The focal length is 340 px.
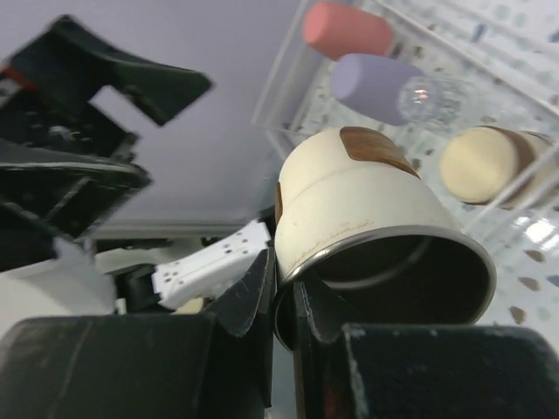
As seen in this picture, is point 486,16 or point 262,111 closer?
point 486,16

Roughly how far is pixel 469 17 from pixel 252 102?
40.0 cm

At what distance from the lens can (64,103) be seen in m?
0.240

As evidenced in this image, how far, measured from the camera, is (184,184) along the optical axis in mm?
763

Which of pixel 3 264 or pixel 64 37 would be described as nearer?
pixel 64 37

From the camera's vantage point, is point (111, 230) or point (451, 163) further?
point (111, 230)

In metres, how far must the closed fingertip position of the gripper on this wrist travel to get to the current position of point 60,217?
0.151

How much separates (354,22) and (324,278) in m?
0.392

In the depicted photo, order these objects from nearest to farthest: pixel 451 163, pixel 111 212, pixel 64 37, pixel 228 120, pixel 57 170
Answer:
pixel 57 170 → pixel 111 212 → pixel 64 37 → pixel 451 163 → pixel 228 120

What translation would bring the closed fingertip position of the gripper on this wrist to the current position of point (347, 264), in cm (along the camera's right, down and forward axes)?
(3.1, 0.6, 1.9)

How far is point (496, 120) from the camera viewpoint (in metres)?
0.395

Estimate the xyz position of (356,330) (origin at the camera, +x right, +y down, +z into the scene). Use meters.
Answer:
(0.007, 0.011, 0.034)

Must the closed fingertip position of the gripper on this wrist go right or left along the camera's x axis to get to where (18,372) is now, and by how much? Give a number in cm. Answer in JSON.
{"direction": "left", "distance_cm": 2.3}

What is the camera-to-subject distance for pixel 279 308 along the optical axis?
10.7cm

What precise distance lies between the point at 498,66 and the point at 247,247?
394 millimetres

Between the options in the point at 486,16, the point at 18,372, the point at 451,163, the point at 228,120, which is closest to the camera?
the point at 18,372

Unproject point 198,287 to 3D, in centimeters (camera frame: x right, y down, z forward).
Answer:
(-13.4, 11.1, 52.6)

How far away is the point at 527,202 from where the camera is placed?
279mm

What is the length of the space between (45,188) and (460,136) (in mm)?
316

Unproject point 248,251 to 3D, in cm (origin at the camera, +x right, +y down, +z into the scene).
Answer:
(-5.6, 5.5, 50.9)

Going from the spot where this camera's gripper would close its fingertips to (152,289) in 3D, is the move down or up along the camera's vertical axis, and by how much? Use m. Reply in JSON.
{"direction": "down", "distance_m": 0.095}

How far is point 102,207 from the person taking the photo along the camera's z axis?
0.210 m

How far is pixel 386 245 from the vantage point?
165 millimetres

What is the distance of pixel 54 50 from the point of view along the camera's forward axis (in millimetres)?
242

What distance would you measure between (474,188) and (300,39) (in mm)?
481

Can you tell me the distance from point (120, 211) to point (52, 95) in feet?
1.811

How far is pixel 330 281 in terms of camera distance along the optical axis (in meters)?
0.170
